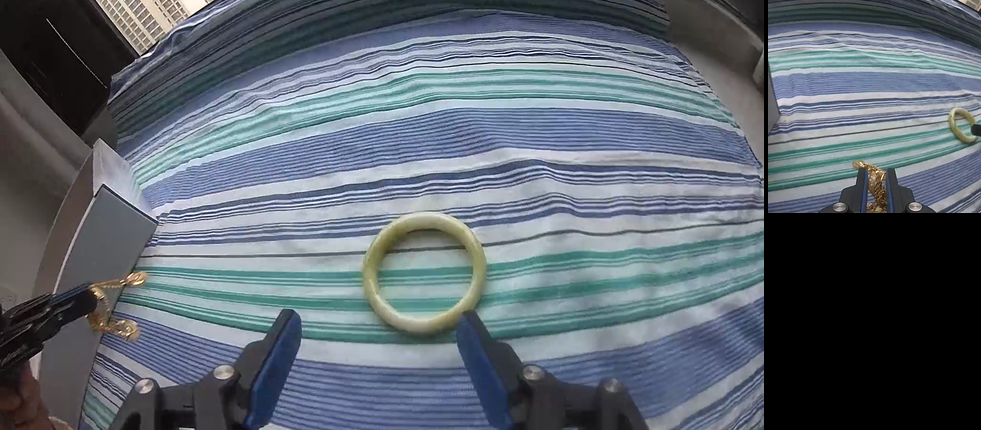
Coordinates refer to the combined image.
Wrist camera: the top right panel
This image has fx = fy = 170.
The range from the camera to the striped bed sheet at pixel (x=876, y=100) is 29.8 cm.
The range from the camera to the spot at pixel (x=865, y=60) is 35.2 cm.
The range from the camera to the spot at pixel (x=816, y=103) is 26.0 cm.
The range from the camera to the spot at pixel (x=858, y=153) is 23.2 cm.
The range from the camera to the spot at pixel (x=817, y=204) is 17.5 cm.
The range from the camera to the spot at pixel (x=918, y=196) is 21.5 cm.
